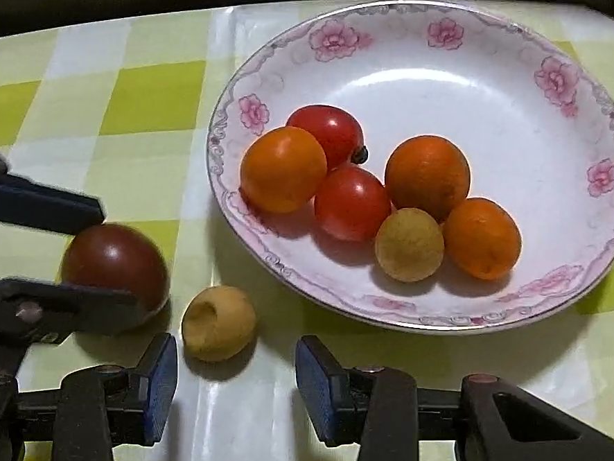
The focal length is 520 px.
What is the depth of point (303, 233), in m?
0.201
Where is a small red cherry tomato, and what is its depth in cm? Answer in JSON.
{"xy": [352, 204], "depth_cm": 18.4}
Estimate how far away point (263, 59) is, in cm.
23.8
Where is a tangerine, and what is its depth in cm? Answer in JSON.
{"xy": [283, 170], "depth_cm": 18.6}
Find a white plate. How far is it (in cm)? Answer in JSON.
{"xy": [545, 142], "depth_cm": 20.4}
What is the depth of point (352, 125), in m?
0.205
